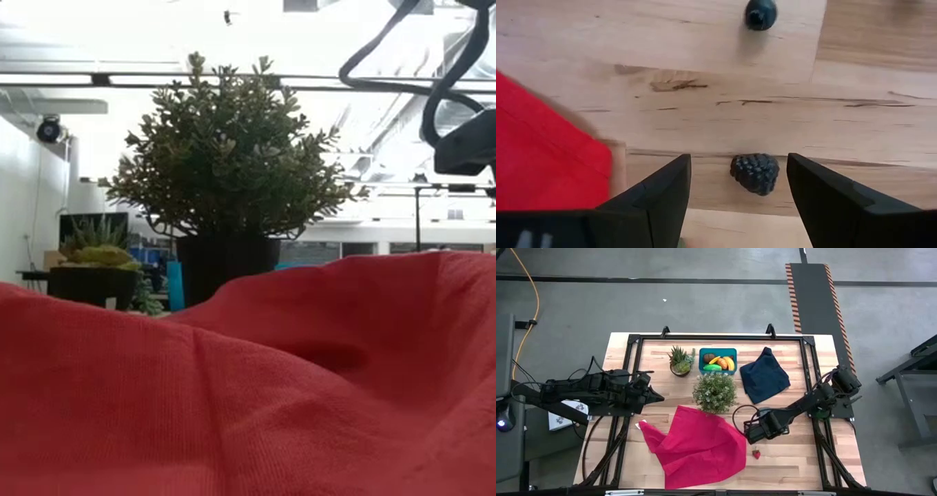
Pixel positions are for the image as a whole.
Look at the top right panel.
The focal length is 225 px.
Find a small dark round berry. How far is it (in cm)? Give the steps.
Location: (761, 14)
Edge pixels: (745, 15), (777, 15)
Size in pixels = 777 - 745 = 32 px
Real size ~ 1.5 cm
Distance = focal length * real size / size in pixels = 225 * 1.5 / 32 = 10.5 cm
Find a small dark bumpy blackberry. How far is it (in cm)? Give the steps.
Location: (756, 173)
Edge pixels: (731, 164), (776, 179)
Size in pixels = sqrt((776 - 731)**2 + (179 - 164)**2) = 47 px
Real size ~ 2.6 cm
Distance = focal length * real size / size in pixels = 225 * 2.6 / 47 = 12.4 cm
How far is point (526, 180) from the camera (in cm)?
11.0
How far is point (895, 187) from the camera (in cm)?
14.2
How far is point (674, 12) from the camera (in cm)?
11.1
